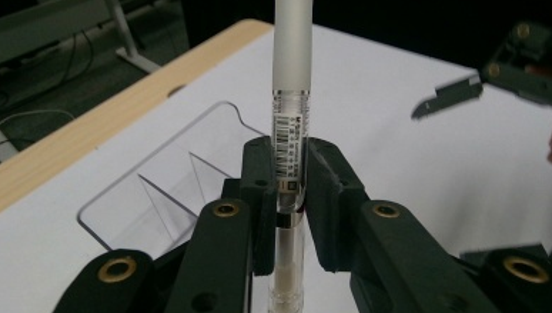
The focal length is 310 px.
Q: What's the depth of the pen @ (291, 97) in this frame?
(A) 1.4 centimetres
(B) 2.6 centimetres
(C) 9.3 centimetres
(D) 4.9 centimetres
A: (C) 9.3 centimetres
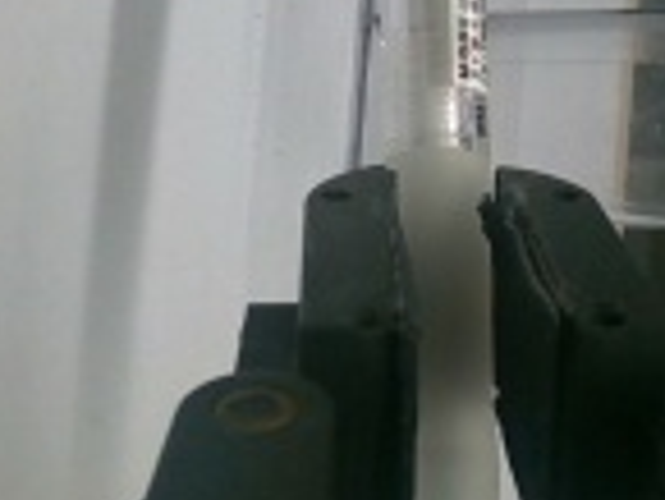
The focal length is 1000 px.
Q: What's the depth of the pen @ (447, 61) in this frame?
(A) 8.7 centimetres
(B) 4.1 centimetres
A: (A) 8.7 centimetres
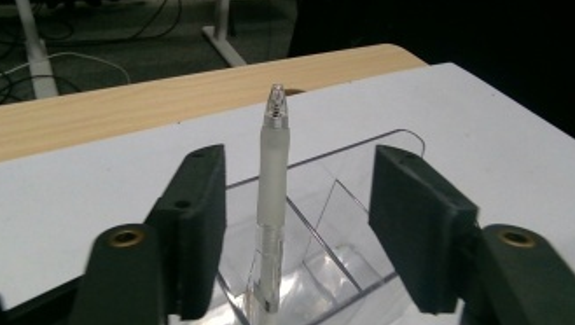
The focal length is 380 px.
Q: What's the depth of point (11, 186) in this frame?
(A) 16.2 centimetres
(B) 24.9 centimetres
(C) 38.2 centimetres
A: (B) 24.9 centimetres
